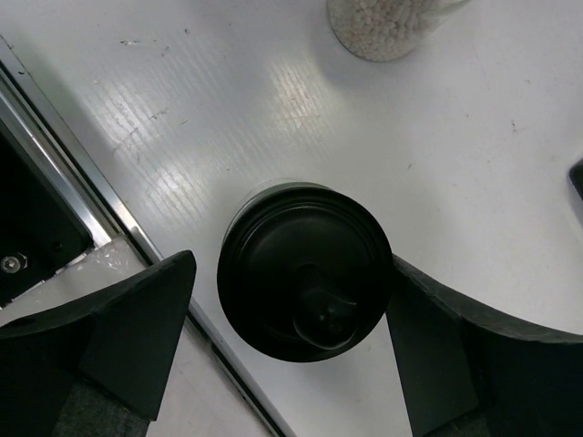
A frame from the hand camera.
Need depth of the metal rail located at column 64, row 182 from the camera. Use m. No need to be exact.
0.21 m

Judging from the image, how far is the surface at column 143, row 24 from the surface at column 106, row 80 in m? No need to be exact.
0.04 m

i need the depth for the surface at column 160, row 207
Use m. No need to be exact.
0.22 m

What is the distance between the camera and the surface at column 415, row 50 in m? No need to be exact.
0.22 m

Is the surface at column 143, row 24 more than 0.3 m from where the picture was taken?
Nope

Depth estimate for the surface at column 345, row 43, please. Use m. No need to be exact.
0.21 m

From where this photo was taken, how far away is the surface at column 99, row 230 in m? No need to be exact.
0.21 m

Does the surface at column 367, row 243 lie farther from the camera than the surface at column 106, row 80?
Nope

